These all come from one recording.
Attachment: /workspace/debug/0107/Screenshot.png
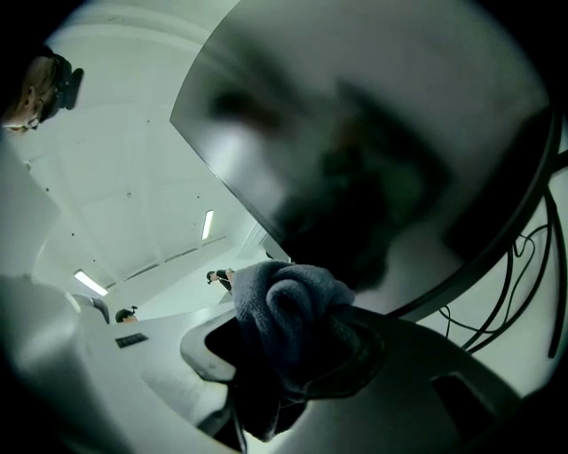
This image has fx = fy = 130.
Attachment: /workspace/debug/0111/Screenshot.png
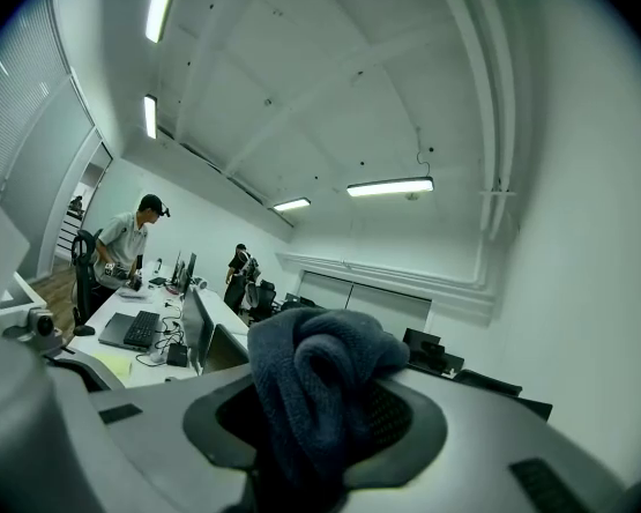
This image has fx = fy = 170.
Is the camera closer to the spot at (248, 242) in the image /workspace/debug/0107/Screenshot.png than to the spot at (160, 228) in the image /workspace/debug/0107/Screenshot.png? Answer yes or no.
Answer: no
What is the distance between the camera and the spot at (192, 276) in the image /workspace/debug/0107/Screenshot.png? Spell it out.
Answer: three hundred seventy centimetres
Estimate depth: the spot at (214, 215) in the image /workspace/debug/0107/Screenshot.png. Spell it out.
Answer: four hundred ten centimetres
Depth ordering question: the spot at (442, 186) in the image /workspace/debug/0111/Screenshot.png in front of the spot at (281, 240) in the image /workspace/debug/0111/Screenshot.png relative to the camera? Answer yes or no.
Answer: yes
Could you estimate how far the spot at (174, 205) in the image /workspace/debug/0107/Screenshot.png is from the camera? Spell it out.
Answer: two hundred fifty-eight centimetres
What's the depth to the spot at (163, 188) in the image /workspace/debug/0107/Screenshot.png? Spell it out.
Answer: two hundred seven centimetres
